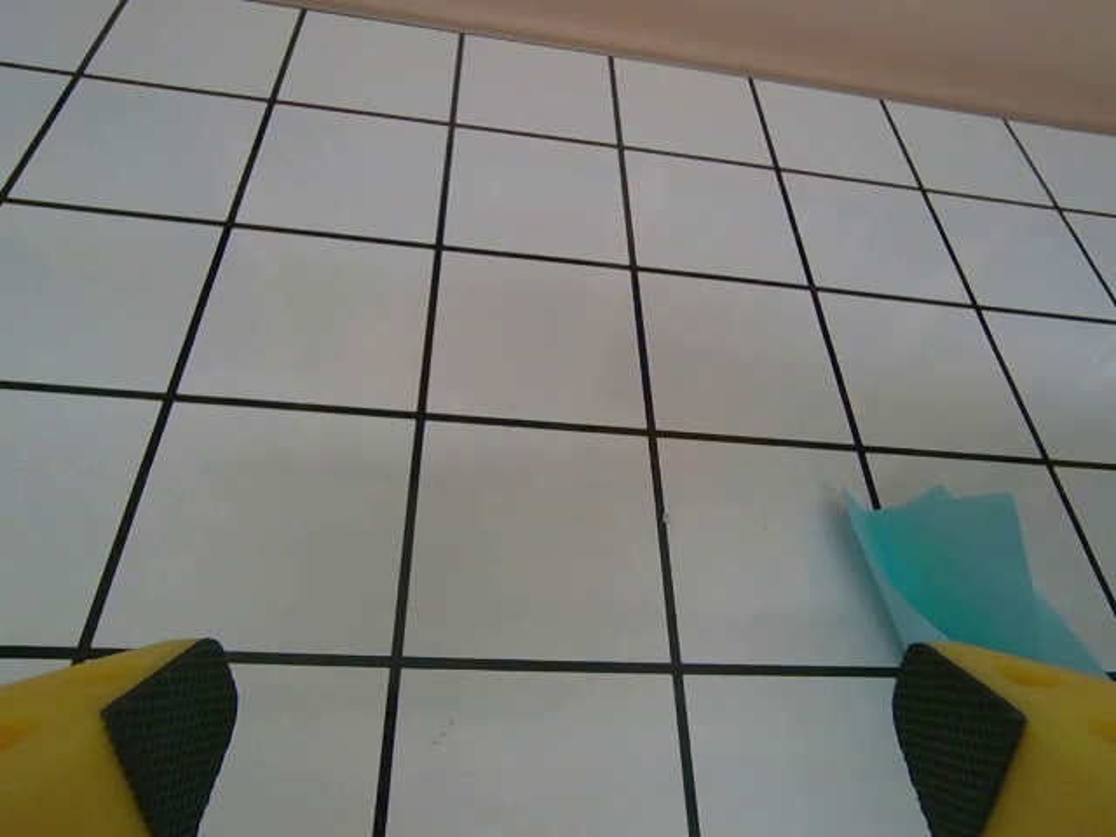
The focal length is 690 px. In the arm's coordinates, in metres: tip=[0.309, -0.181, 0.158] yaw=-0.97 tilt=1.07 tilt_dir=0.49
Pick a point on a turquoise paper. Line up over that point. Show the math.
Turquoise paper: at (947, 557)
Going straight down, the gripper lands at: (470, 793)
Offset right in the picture ≈ 0.196 m
Offset up in the picture ≈ 0.093 m
Picture right, in the arm's axes = (cos(yaw), sin(yaw)) = (cos(-0.97), sin(-0.97)) = (0.565, -0.825)
Picture up, in the arm's axes = (-sin(yaw), cos(yaw)) = (0.825, 0.565)
Move = offset right · picture right + offset up · picture up = 0.196 · (0.565, -0.825) + 0.093 · (0.825, 0.565) = (0.187, -0.109) m
Target = tip + move = (0.309, -0.181) + (0.187, -0.109) = (0.496, -0.290) m
Distance to move = √(0.187² + (-0.109)²) = 0.216 m
Lined up to begin with (within 0.02 m)? 0.216 ≥ 0.02, so no
